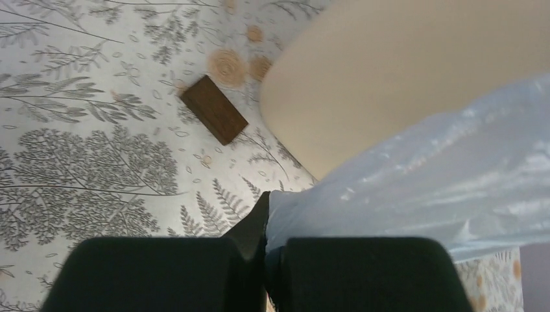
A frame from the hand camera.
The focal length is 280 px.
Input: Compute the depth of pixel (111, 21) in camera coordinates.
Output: 22.4cm
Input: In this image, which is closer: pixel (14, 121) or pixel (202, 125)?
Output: Pixel (14, 121)
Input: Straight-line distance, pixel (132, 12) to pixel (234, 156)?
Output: 15.1cm
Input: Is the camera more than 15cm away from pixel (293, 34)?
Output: Yes
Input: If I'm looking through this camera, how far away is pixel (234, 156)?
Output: 27.1cm
